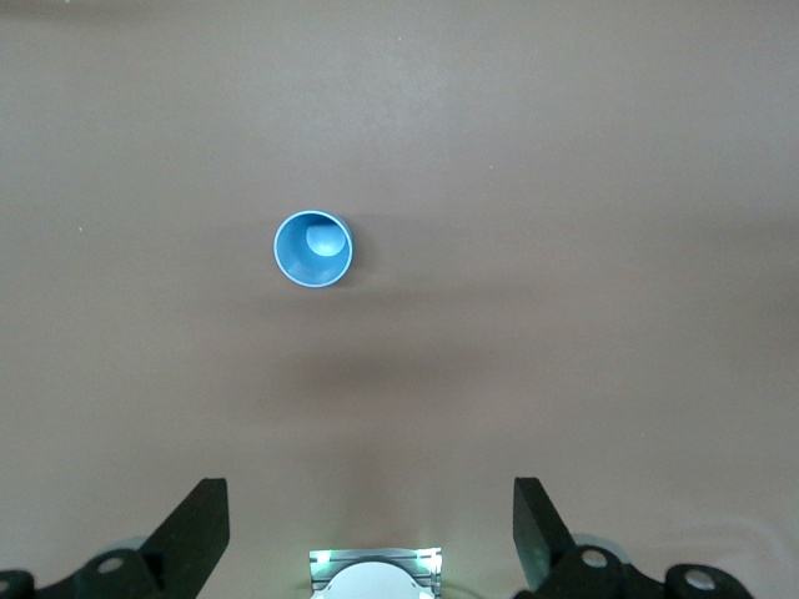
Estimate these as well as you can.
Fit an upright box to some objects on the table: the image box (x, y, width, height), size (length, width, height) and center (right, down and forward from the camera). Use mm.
- blue cup: [273, 210, 80, 77]; [75, 74, 84]; [-94, -61, 551] mm

